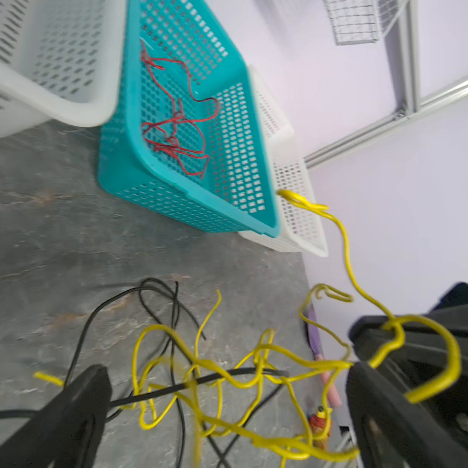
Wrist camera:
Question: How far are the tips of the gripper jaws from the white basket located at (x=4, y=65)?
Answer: ~0.171 meters.

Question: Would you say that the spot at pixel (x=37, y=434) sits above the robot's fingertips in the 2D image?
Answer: No.

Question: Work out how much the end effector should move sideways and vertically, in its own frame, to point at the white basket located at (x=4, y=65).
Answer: Left: 0.107 meters; up: 0.098 meters.

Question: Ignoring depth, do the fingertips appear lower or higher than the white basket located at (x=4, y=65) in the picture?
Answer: Lower.

